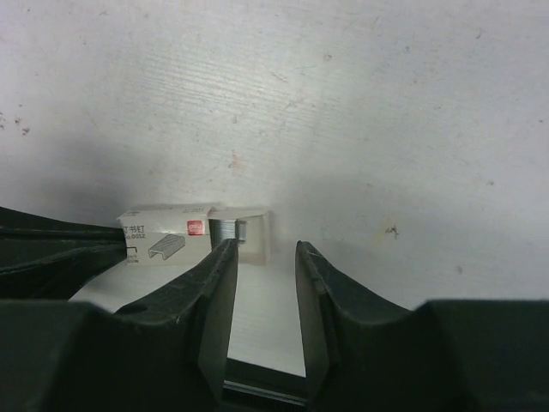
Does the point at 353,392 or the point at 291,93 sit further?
the point at 291,93

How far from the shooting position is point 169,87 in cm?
19.5

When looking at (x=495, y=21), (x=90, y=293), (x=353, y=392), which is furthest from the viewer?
(x=90, y=293)

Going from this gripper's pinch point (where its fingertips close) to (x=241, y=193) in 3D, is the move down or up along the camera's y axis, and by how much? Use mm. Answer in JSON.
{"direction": "up", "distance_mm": 25}

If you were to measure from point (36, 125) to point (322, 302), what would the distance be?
0.694ft

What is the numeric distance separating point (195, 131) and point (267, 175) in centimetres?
4.9

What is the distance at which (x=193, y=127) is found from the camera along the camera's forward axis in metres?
0.197

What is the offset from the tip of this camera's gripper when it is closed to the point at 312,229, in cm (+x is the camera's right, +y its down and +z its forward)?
(2.7, -0.4, 5.2)

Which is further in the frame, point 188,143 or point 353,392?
point 188,143

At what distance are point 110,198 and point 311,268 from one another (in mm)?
153

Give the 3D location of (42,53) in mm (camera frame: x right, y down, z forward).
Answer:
(-136, -89, 197)

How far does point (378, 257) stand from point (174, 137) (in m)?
0.140

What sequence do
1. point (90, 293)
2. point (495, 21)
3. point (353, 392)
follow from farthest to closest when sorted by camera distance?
1. point (90, 293)
2. point (495, 21)
3. point (353, 392)

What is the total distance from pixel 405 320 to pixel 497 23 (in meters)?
0.206

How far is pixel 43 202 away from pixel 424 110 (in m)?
0.236

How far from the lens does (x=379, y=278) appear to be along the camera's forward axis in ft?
0.665

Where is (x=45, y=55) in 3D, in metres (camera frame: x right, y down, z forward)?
(-0.134, -0.088, 0.197)

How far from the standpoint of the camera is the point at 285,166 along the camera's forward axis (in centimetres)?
19.7

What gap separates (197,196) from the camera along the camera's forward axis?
0.203 m

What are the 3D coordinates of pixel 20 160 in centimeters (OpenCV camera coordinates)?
(-15.7, -2.7, 20.8)

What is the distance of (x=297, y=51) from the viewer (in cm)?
18.7

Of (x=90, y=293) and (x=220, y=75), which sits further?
(x=90, y=293)

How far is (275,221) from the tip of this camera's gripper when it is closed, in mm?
54

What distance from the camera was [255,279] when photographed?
209 millimetres

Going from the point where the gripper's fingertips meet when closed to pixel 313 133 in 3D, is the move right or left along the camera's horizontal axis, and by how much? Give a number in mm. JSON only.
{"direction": "right", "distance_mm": 26}

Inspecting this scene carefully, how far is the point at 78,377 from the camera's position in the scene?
3.1 centimetres

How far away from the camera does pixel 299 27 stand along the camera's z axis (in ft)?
0.606
